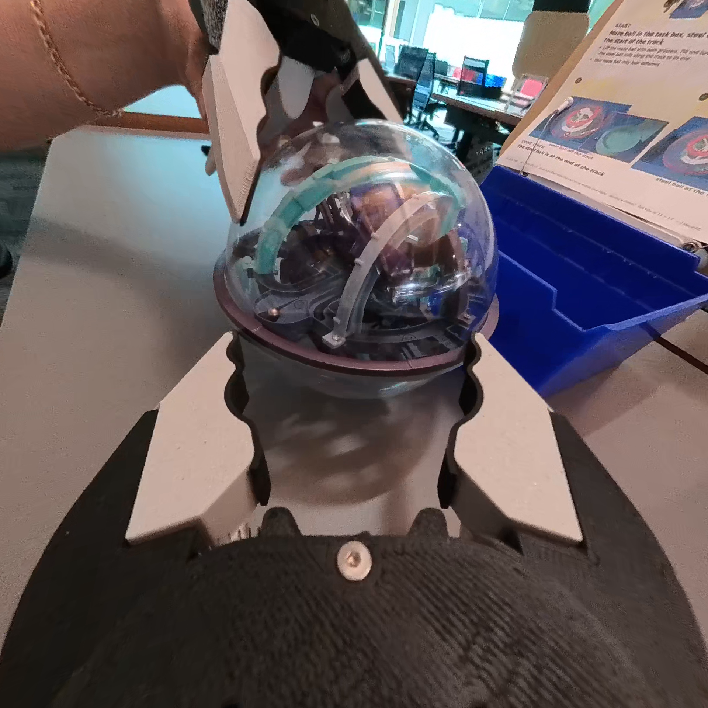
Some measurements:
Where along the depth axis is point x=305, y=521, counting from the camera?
Around 159 mm
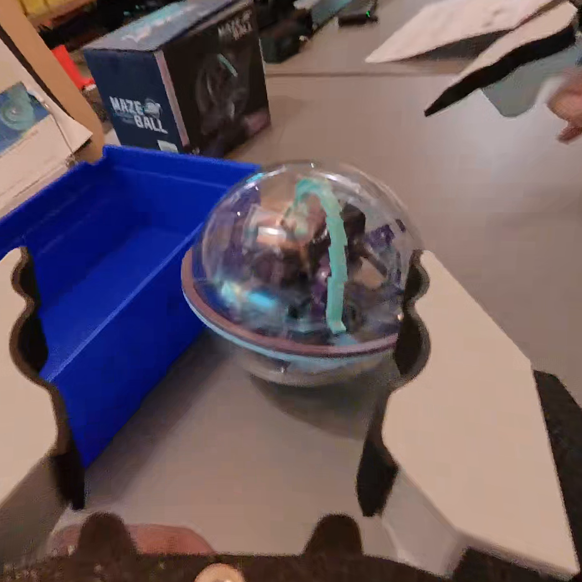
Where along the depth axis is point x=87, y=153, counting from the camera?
Around 480 mm
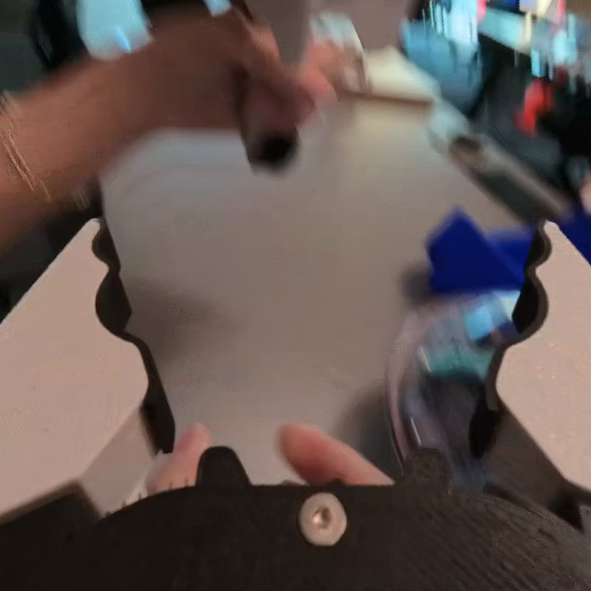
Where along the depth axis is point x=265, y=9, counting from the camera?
Around 149 mm
